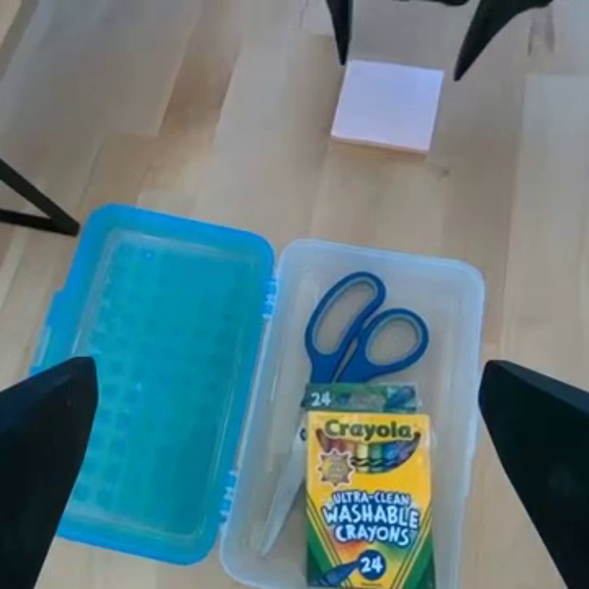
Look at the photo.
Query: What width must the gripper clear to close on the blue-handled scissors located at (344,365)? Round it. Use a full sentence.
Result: The estimated width of the blue-handled scissors located at (344,365) is 8cm.
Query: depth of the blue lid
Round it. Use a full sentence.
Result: The distance from the camera to the blue lid is 38cm.
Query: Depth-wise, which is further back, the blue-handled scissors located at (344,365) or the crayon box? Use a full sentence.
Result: Of the blue-handled scissors located at (344,365) and the crayon box, the one sitting further away is the blue-handled scissors.
